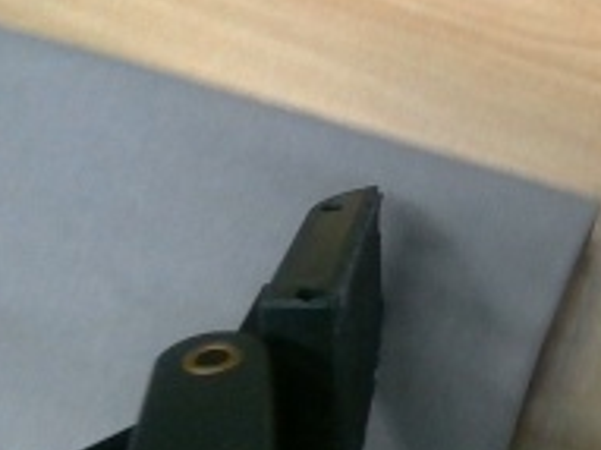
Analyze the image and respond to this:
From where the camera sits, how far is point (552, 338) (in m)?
0.106

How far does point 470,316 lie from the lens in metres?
0.110

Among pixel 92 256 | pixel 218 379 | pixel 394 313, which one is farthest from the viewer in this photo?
pixel 92 256

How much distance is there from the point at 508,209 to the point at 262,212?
4.4 centimetres

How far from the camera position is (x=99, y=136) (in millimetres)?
145

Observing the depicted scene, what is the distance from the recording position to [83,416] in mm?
111

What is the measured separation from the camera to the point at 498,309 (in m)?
0.109

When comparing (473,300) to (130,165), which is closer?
(473,300)

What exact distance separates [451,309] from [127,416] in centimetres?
5.1

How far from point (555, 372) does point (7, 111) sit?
0.121 m

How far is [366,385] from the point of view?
85mm

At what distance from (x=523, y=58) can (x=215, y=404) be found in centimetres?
9.8

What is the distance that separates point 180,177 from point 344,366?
7.2 centimetres

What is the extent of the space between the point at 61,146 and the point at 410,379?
85mm

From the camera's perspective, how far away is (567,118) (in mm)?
122

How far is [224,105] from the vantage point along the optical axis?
0.464 ft

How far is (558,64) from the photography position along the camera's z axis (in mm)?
128

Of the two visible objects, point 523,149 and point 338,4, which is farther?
point 338,4

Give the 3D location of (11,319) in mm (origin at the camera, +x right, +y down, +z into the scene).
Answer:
(-49, 16, 131)

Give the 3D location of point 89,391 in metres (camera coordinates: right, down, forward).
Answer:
(-0.033, 0.027, 0.120)

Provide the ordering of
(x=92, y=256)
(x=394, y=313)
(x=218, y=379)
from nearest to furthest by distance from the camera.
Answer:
(x=218, y=379) < (x=394, y=313) < (x=92, y=256)

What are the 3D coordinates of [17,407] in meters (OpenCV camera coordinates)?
(-0.045, 0.030, 0.123)

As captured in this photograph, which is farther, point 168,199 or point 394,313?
point 168,199
